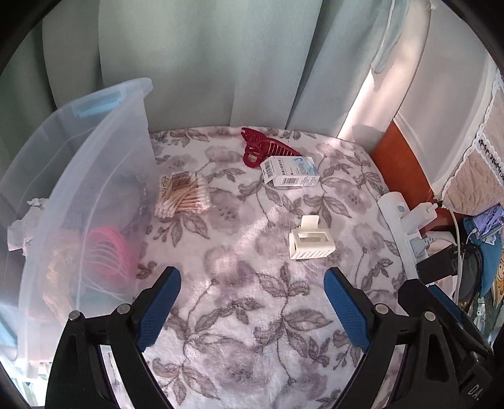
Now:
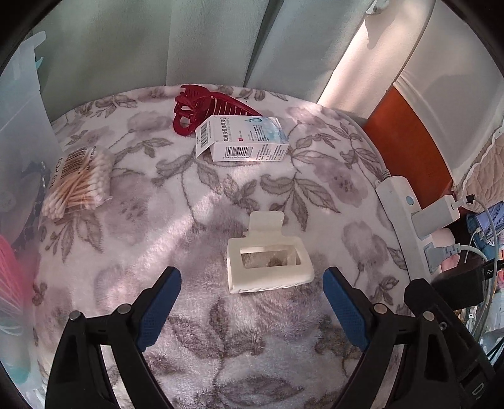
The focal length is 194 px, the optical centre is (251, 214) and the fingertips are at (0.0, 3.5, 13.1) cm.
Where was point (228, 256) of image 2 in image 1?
[290, 239]
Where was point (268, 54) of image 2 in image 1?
[303, 105]
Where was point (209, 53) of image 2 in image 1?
[262, 104]
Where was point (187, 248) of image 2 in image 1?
[265, 236]
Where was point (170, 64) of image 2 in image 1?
[234, 112]
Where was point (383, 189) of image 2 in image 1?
[382, 201]
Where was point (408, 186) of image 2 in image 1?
[401, 198]
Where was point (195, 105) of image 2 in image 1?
[259, 148]
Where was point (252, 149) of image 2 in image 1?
[298, 179]
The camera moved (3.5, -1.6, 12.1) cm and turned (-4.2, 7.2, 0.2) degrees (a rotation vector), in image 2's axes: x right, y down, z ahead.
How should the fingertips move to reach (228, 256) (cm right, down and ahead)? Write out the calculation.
Match in image 1: (290, 239)
Lens distortion: small
Without the rotation = (290, 239) rotated by (4.2, -7.2, -0.2) degrees = (265, 224)
Disparity in x = 265 - 228 = 37 px
Pixels from centre = 265 - 251 = 14 px
Depth = (focal length · move right - pixels from centre · move ahead) / disparity = (194 · 3.5 - 14 · 12.1) / 37 = (679 - 169.4) / 37 = 509.6 / 37 = 13.8 cm
Right of the camera = (x - centre x) · depth / focal length = (228 - 251) · 13.8 / 194 = -1.6 cm
Down from the camera = (y - centre y) · depth / focal length = (256 - 214) · 13.8 / 194 = 3.0 cm
From the fingertips = (right, down, depth) - fingertips = (-1.6, 3.0, 13.8) - (0.0, 3.5, 13.1) = (-1.6, -0.5, 0.7) cm
Between the fingers? maybe
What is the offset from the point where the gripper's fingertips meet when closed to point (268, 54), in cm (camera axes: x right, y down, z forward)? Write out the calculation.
Match in image 1: (303, 105)
Lens distortion: too large to triangulate
Depth ≈ 18.9 cm
Right of the camera ≈ 2.2 cm
Down from the camera ≈ -21.1 cm
From the fingertips = (right, down, depth) - fingertips = (2.2, -21.1, 18.9) - (0.0, 3.5, 13.1) = (2.2, -24.6, 5.8) cm
Between the fingers? no
